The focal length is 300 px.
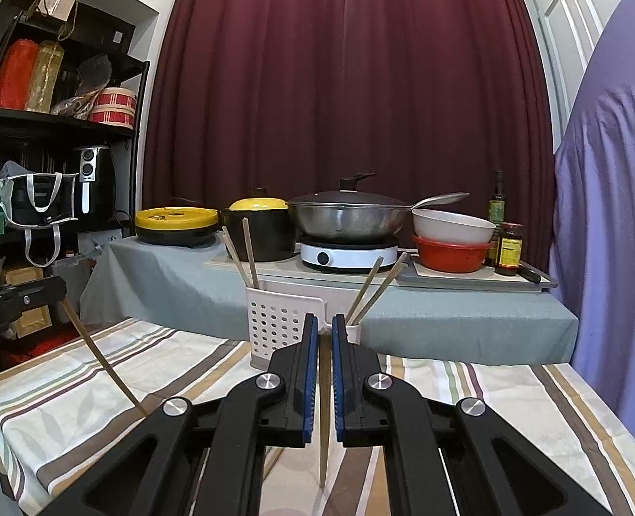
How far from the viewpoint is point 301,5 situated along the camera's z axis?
0.939 meters

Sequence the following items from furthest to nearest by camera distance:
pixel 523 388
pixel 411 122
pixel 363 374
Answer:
pixel 411 122 > pixel 523 388 > pixel 363 374

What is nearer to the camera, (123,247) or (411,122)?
(123,247)

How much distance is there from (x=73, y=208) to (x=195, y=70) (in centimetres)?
84.3

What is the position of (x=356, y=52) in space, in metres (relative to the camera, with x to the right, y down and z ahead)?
(0.144, -0.782, 0.936)

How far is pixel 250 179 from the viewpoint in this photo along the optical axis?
1.213 m

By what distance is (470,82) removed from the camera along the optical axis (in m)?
0.868

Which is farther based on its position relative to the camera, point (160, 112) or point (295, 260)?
point (160, 112)

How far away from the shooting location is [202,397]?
1.267 feet

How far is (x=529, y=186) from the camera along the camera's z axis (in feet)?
2.485

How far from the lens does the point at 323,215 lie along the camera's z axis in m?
0.658

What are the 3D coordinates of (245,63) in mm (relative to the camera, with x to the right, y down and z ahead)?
(-325, -850, 1079)

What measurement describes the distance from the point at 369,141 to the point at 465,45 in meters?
0.581

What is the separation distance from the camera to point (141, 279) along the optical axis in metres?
0.780

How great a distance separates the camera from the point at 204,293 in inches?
27.29

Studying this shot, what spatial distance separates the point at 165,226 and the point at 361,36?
38.96 inches

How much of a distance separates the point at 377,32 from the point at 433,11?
0.273m

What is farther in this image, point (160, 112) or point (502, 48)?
point (160, 112)

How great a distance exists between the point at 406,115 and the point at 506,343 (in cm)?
84.8

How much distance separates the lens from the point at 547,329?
1.566ft

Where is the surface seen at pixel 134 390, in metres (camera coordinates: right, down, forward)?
(-0.286, 0.207, 0.365)

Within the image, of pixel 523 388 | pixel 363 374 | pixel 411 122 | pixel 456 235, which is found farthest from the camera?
pixel 411 122

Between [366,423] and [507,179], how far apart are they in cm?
109.7
